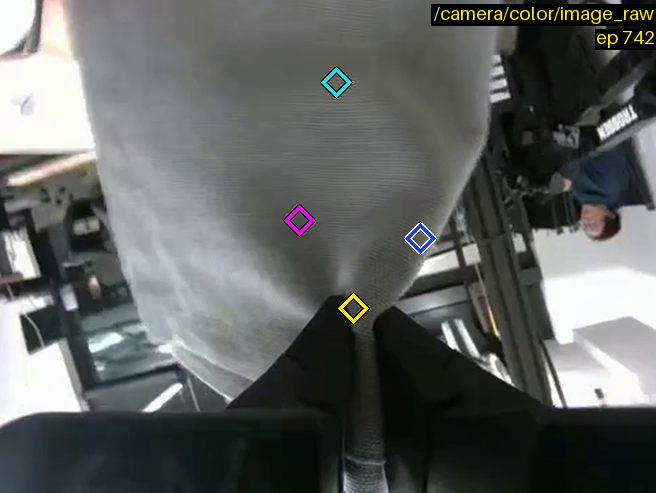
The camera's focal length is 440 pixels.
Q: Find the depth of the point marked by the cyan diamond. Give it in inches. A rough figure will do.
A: 5 inches
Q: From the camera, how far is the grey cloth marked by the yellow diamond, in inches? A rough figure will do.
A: 4 inches
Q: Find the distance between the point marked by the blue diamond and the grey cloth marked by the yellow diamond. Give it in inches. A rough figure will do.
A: 1 inch
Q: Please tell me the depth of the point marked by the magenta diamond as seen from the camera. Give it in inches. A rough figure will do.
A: 5 inches
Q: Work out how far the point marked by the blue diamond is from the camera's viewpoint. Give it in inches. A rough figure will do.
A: 4 inches
